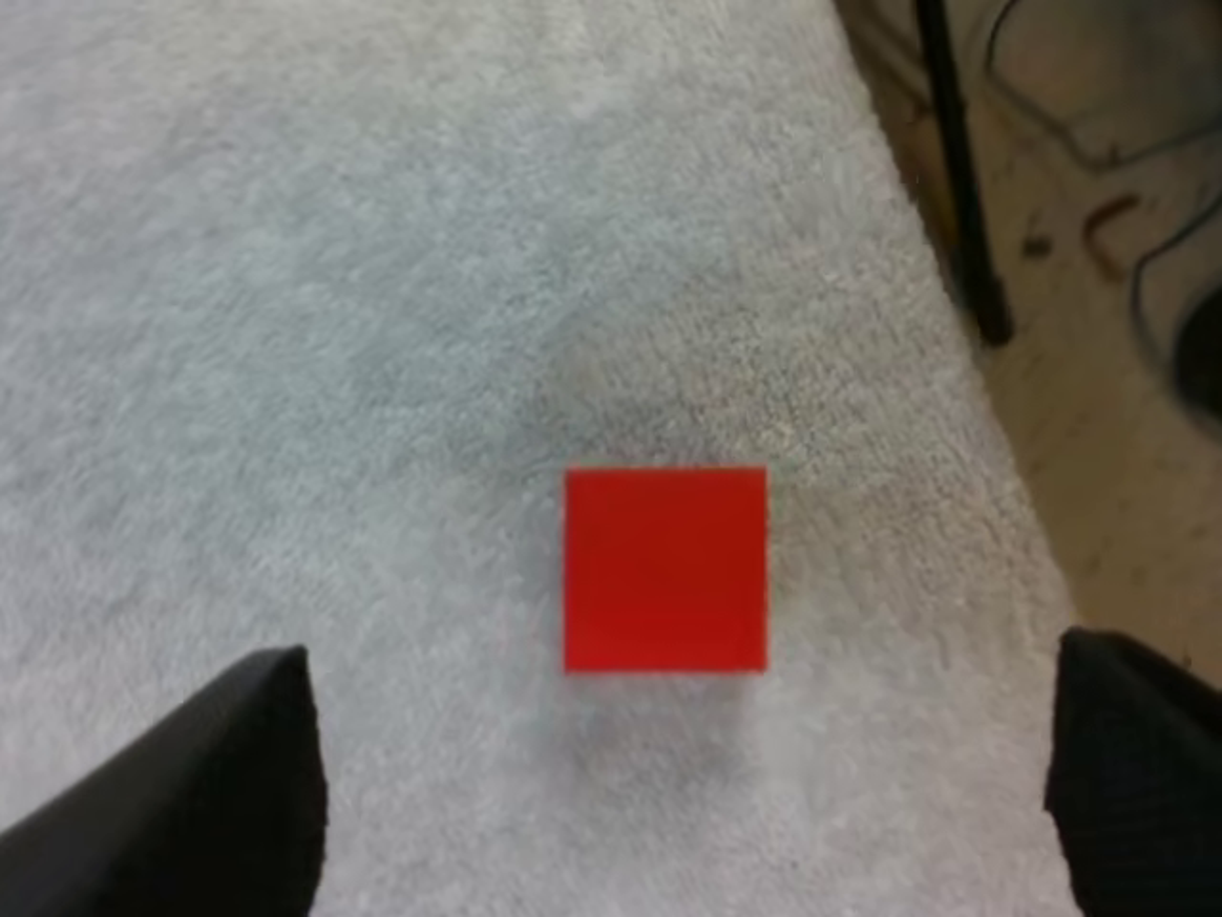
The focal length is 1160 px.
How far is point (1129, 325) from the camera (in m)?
1.003
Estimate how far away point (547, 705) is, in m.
0.258
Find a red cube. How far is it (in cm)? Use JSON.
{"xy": [667, 570], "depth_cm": 22.3}
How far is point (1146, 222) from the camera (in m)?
1.011
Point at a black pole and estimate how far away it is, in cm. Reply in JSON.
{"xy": [955, 161], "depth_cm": 92.6}
